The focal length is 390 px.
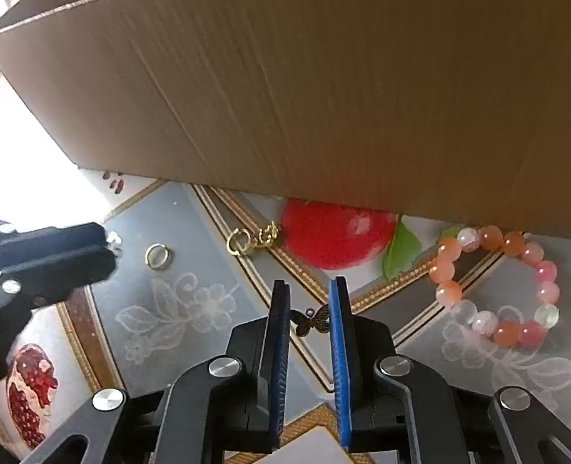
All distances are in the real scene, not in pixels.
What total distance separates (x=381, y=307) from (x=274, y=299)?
2.04 inches

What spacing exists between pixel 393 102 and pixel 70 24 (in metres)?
0.12

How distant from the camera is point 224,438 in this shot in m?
0.07

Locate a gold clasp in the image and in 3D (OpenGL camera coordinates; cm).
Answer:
(251, 237), at (-1.5, -0.3, -17.0)

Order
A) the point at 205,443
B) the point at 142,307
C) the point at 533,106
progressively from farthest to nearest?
the point at 142,307, the point at 533,106, the point at 205,443

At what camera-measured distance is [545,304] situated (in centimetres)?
11.8

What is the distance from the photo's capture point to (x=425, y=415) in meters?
0.07

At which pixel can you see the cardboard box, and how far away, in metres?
(355, 102), 0.109 metres

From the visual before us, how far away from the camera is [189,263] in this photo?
17.2 cm

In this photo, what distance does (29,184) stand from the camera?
23.8cm

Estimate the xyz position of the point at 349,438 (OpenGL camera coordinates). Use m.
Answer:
(0.012, -0.042, -0.070)

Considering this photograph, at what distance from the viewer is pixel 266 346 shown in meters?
0.09

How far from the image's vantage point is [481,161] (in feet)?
0.37

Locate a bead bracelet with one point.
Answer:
[499, 283]

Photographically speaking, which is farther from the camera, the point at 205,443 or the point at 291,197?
the point at 291,197

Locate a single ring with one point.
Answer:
[157, 255]

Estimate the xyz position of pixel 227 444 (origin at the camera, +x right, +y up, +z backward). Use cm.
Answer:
(-1.3, -4.4, -7.0)

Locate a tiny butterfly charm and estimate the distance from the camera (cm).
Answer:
[311, 319], 13.5 cm

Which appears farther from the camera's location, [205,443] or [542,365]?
[542,365]

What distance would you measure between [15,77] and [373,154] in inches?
7.27

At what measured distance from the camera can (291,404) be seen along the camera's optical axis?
0.428ft

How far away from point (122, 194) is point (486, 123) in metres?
0.19
